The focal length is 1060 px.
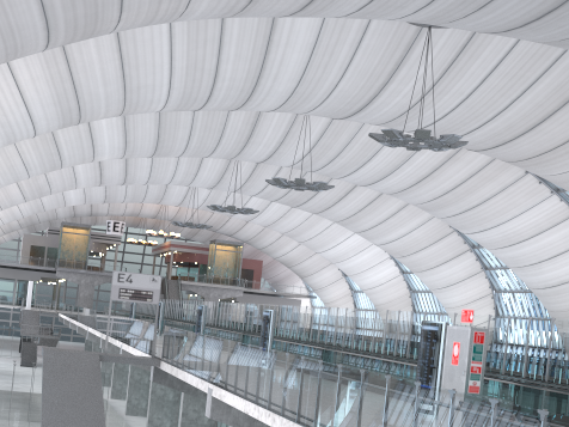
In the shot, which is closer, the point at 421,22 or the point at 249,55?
the point at 421,22

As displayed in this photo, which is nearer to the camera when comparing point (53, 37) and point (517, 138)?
point (53, 37)

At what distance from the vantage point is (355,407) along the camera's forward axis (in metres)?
14.0

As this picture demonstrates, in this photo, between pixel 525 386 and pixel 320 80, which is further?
pixel 320 80

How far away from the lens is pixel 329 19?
44.6 meters

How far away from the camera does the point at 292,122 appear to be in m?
64.8

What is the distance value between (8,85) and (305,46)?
1253cm

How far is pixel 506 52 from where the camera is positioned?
46.7 m

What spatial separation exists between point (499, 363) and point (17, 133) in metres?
29.7

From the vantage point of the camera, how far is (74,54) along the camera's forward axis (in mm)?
43474

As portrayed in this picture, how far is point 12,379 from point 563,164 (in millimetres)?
29242

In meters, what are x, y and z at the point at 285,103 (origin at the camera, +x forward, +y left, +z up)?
(51.24, 0.01, 5.20)

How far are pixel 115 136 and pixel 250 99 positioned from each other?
1642 centimetres

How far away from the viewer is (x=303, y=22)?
44.5 meters

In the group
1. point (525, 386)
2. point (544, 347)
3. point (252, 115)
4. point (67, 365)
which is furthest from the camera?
point (252, 115)

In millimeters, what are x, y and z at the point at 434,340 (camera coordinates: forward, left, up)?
(20683, -2903, -2466)

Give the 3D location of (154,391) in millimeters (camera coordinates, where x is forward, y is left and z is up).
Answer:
(52870, 6560, -9002)

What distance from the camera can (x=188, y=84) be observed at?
47.5 m

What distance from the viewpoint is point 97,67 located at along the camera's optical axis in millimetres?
44627

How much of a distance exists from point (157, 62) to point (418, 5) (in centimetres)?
1477

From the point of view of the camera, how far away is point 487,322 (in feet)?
81.6

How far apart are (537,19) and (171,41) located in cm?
1579

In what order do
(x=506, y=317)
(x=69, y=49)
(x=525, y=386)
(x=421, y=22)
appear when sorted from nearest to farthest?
(x=525, y=386), (x=506, y=317), (x=421, y=22), (x=69, y=49)
